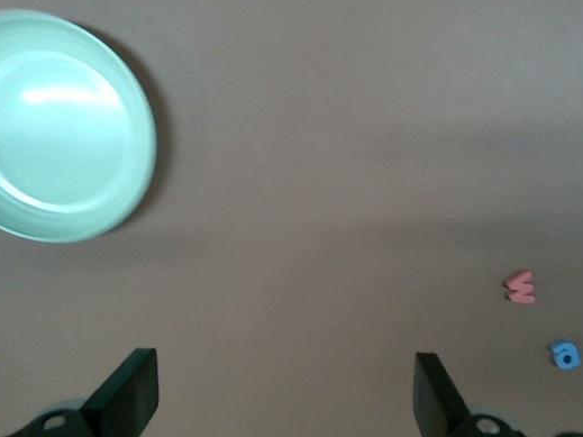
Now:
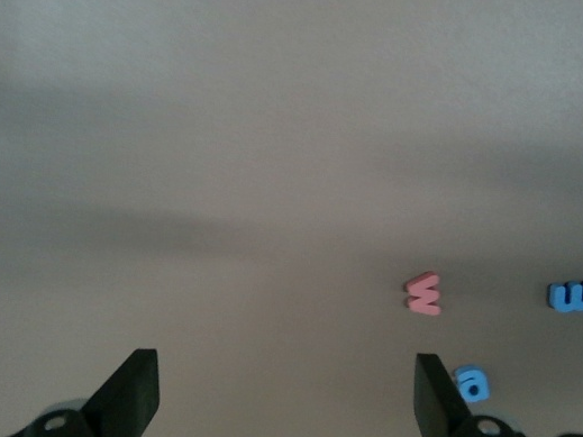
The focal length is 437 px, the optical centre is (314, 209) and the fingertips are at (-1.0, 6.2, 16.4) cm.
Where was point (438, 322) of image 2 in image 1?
[535, 308]
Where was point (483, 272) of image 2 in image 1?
[564, 264]
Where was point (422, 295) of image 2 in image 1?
[519, 289]
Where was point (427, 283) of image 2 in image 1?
[522, 279]
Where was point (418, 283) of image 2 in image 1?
[515, 279]
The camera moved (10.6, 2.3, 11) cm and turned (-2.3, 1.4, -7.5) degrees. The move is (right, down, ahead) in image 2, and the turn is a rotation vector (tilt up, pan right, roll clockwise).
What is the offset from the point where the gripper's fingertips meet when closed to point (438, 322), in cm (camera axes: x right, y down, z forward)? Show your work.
Same point in image 1: (535, 308)
Lens distortion: small
With the camera's turn undone = (535, 308) rotated by (2.3, -1.4, 7.5) degrees = (506, 315)
Disparity in x = 506 − 438 = 68 px
Pixels from centre = 506 − 314 = 192 px
Depth = (focal length × move right − pixels from centre × move ahead) ÷ disparity = (437 × 10.6 − 192 × 11) ÷ 68 = (4632.2 − 2112) ÷ 68 = 2520.2 ÷ 68 = 37.1 cm
Right of the camera = (x − centre x) × depth ÷ focal length = (438 − 314) × 37.1 ÷ 437 = 10.5 cm
Down from the camera = (y − centre y) × depth ÷ focal length = (322 − 209) × 37.1 ÷ 437 = 9.6 cm
From the fingertips = (right, down, depth) − fingertips = (10.5, 9.6, 37.1) − (-1.0, 6.2, 16.4) = (11.5, 3.4, 20.7) cm
Between the fingers? no
